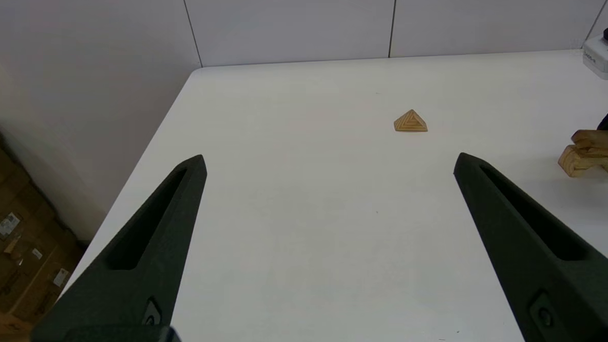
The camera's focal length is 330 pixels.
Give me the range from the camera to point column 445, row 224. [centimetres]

roughly 35.8 cm

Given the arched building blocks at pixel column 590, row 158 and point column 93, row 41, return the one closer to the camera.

the arched building blocks at pixel column 590, row 158

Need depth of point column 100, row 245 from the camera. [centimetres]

roughly 35.5 cm

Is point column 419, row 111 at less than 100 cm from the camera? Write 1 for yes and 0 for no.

1

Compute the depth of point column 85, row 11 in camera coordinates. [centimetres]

roughly 64.4 cm

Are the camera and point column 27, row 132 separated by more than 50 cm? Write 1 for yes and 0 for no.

1

